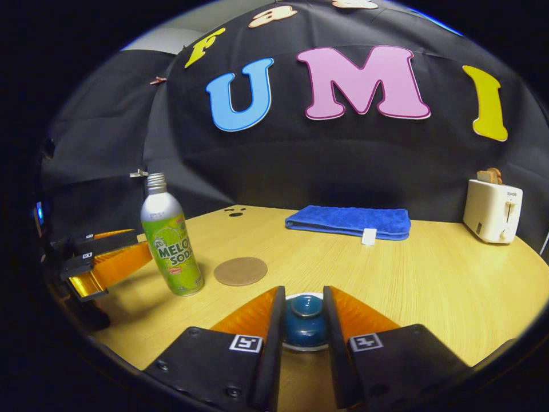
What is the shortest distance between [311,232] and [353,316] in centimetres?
42.5

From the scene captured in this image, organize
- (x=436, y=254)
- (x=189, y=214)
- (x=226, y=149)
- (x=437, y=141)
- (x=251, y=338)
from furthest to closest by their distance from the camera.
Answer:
(x=189, y=214)
(x=226, y=149)
(x=437, y=141)
(x=436, y=254)
(x=251, y=338)

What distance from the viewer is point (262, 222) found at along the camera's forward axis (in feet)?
2.081

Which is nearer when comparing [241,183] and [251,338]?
[251,338]

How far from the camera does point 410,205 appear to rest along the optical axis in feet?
1.560

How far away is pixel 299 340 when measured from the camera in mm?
102

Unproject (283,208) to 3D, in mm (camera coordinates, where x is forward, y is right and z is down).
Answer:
(760, 39, 12)

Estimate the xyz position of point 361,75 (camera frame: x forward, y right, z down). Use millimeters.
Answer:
(372, 234, -449)

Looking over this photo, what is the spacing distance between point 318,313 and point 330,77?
0.645 metres

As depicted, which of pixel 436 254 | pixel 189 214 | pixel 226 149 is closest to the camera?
pixel 436 254

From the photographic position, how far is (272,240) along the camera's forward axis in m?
0.475

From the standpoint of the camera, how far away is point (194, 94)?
71.8 cm

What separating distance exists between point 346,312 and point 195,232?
578 millimetres

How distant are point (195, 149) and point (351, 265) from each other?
92.5 cm

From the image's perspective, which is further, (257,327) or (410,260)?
(410,260)

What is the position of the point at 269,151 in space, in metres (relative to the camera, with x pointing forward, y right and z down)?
(0.668, -0.023, -0.233)

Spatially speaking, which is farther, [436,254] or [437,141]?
[437,141]

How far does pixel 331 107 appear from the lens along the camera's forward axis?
1.557 ft

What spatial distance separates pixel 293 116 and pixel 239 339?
0.649m

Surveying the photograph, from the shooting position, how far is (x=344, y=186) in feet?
1.906

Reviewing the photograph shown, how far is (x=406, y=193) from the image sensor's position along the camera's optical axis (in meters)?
0.471

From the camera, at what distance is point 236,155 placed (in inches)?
29.78

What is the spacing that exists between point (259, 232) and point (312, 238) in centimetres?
16.6
